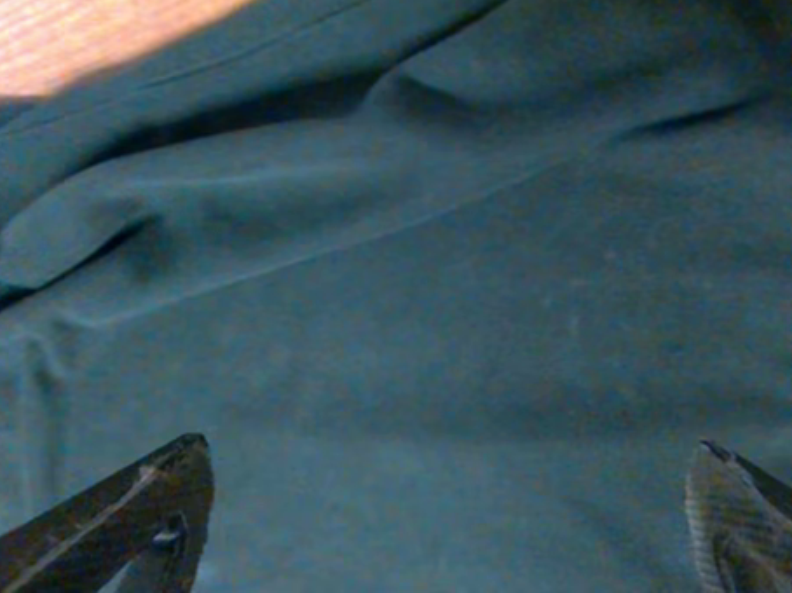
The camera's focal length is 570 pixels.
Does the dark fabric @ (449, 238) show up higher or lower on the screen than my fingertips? higher
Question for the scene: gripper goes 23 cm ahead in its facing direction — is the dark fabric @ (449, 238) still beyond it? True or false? false
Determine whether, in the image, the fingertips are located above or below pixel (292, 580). above
